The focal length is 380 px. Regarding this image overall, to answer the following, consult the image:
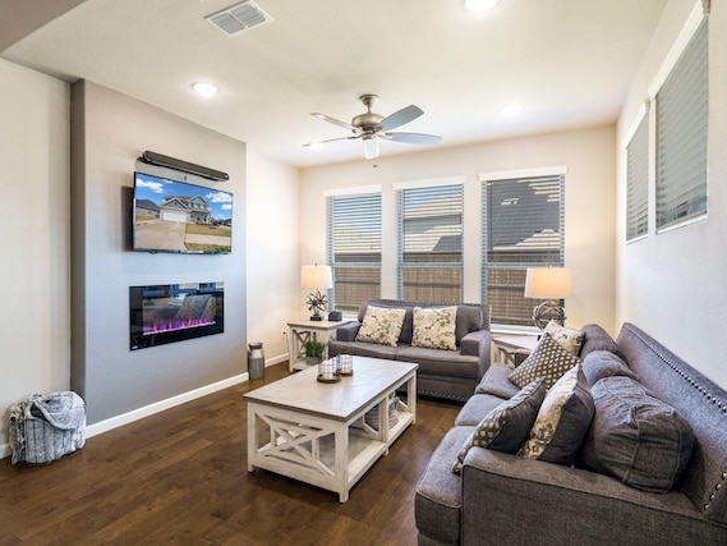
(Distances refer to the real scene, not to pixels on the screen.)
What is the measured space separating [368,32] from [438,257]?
2.99 meters

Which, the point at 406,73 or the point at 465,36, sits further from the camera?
the point at 406,73

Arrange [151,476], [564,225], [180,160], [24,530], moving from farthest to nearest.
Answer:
[564,225]
[180,160]
[151,476]
[24,530]

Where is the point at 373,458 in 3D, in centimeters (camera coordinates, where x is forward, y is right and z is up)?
(253, 6, -122)

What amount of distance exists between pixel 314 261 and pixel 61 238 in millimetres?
3195

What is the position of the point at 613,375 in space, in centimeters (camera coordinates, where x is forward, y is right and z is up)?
(194, 123, -50)

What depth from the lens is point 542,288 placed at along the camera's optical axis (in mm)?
3704

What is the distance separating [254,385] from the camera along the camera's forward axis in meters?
4.31

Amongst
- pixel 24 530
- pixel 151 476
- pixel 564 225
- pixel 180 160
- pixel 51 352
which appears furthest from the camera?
pixel 564 225

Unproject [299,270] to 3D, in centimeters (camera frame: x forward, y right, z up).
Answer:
(581, -98, 4)

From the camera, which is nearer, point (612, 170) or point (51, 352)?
point (51, 352)

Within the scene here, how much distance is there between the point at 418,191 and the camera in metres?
5.03

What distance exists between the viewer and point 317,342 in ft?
16.5

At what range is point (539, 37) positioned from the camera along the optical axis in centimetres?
251

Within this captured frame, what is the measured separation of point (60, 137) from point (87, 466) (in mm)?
2463

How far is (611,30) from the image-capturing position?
2.45 m

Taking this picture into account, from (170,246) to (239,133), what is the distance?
151 cm

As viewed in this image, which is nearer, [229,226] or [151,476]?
[151,476]

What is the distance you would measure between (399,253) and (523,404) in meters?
3.64

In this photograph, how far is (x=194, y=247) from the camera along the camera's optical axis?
12.4 feet

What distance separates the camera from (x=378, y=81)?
302cm

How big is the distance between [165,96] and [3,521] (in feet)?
10.2

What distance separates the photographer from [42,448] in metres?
2.56
